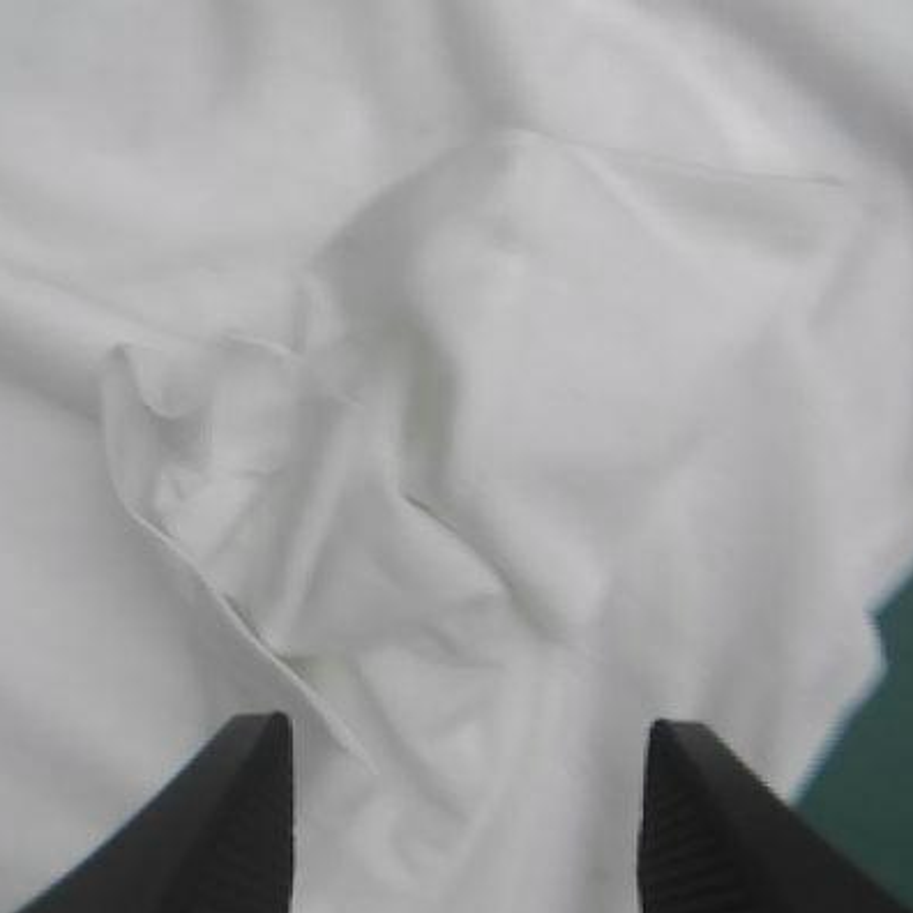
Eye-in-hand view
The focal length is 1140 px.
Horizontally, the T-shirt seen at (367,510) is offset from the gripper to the left.
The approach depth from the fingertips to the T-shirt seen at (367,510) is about 13.0 centimeters.
